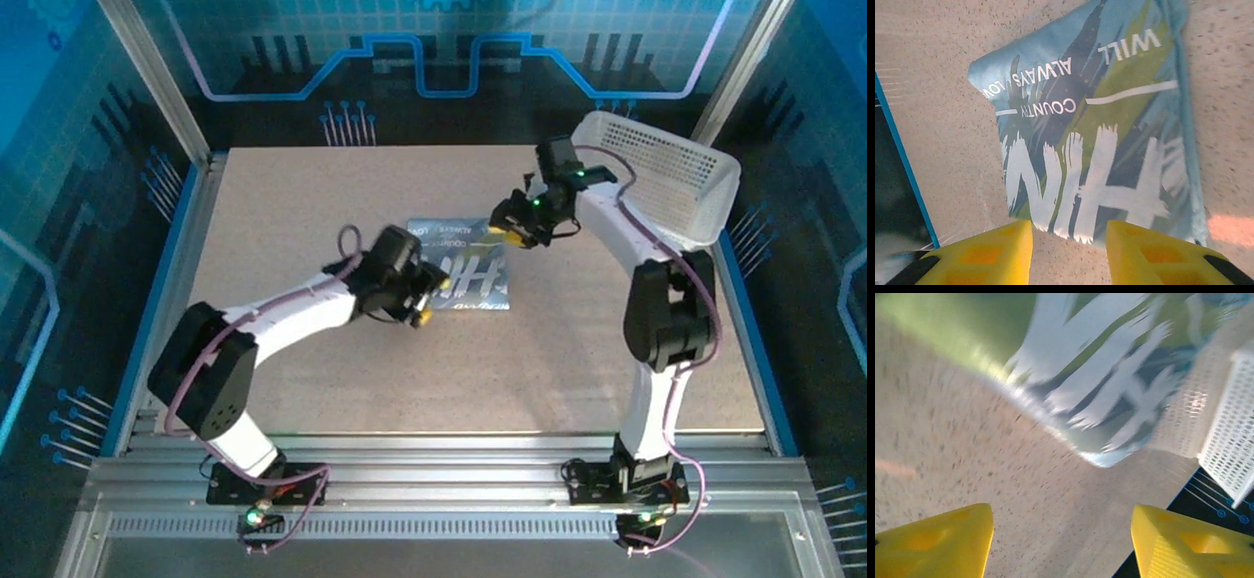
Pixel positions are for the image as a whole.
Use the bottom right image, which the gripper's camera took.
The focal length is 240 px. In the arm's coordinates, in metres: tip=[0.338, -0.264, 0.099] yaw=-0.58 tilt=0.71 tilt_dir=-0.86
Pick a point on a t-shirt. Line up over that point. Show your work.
T-shirt: at (1102, 383)
Going straight down, the gripper lands at: (971, 415)
Gap right in the image ≈ 0.074 m
Gap up in the image ≈ 0.011 m
Image right, in the arm's axes = (cos(yaw), sin(yaw)) = (cos(-0.58), sin(-0.58)) = (0.836, -0.548)
Image up, in the arm's axes = (-sin(yaw), cos(yaw)) = (0.548, 0.836)
Move = gap right × image right + gap up × image up = 0.074 × (0.836, -0.548) + 0.011 × (0.548, 0.836) = (0.068, -0.031) m
New position = tip + move = (0.338, -0.264) + (0.068, -0.031) = (0.406, -0.295) m
Distance to move = √(0.068² + (-0.031)²) = 0.075 m
Already lined up (within 0.02 m)? 0.075 ≥ 0.02, so no
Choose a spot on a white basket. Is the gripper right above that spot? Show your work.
White basket: at (1234, 440)
Going straight down, the gripper lands at: (971, 415)
Gap right in the image ≈ 0.399 m
Gap up in the image ≈ -0.193 m
Image right, in the arm's axes = (cos(yaw), sin(yaw)) = (cos(-0.58), sin(-0.58)) = (0.836, -0.548)
Image up, in the arm's axes = (-sin(yaw), cos(yaw)) = (0.548, 0.836)
Move = gap right × image right + gap up × image up = 0.399 × (0.836, -0.548) + (-0.193) × (0.548, 0.836) = (0.228, -0.380) m
New position = tip + move = (0.338, -0.264) + (0.228, -0.380) = (0.566, -0.644) m
Distance to move = √(0.228² + (-0.380)²) = 0.443 m
Lined up (within 0.02 m)? 0.443 ≥ 0.02, so no
